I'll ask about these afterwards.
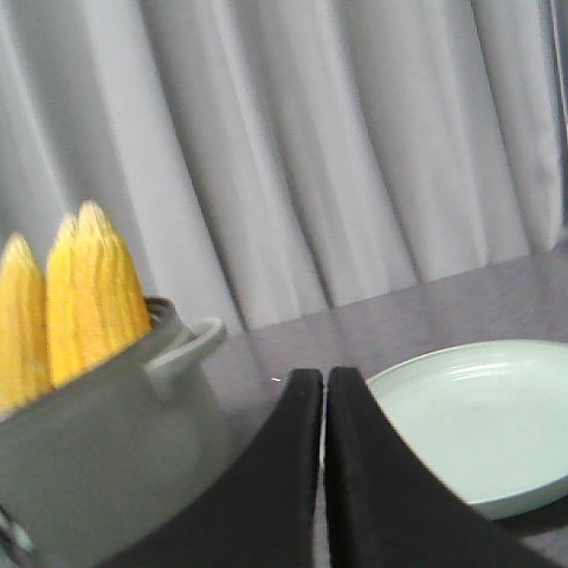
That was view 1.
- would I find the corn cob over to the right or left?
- Left
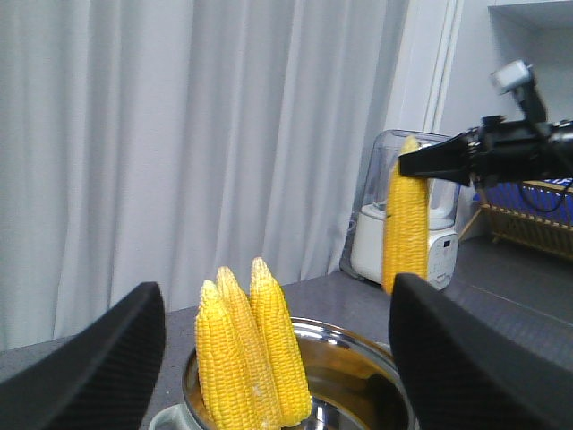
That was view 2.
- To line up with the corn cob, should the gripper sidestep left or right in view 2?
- Right
